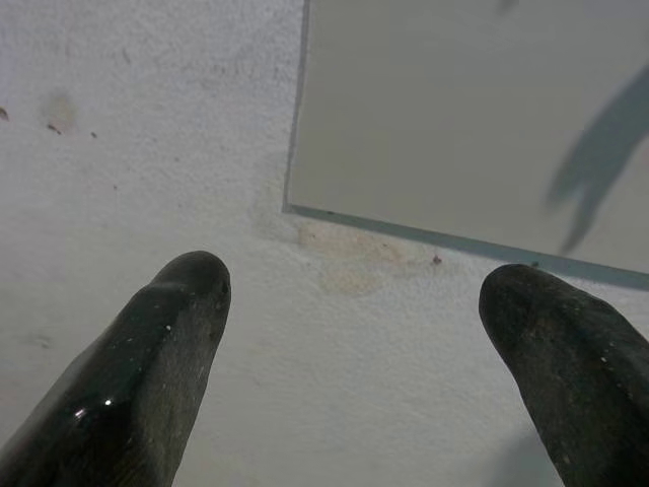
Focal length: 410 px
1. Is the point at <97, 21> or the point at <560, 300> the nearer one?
The point at <560, 300>
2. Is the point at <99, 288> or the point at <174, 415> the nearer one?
The point at <174, 415>
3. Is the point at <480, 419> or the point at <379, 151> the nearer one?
The point at <379, 151>
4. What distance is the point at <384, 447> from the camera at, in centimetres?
30.4 centimetres
